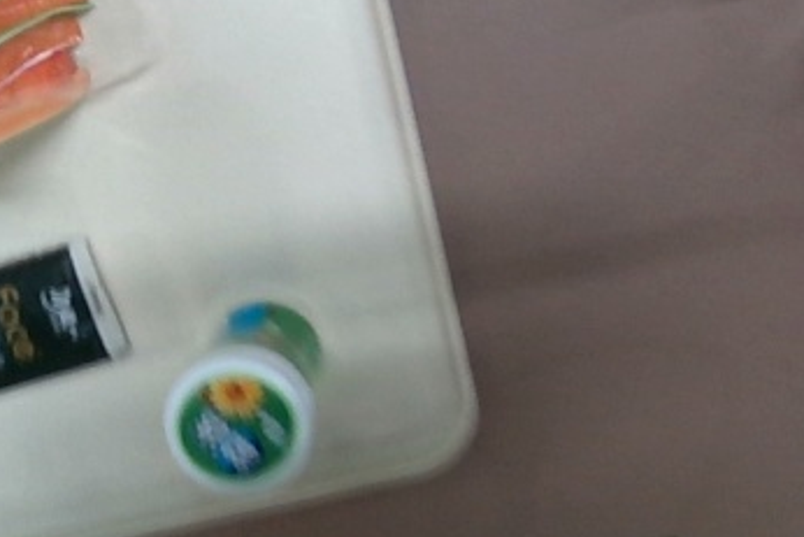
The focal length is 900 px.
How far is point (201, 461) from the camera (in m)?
0.337
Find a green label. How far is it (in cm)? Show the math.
Pixel: (233, 426)
Opposite edges: (197, 390), (276, 469)
Size in the image = √((276 − 197)² + (469 − 390)²) = 112 px
Real size ≈ 4.2 cm
Distance = focal length × real size ÷ size in the image = 900 × 4.2 ÷ 112 = 33.8 cm
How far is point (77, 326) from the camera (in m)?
0.379
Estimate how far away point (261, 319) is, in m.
0.393
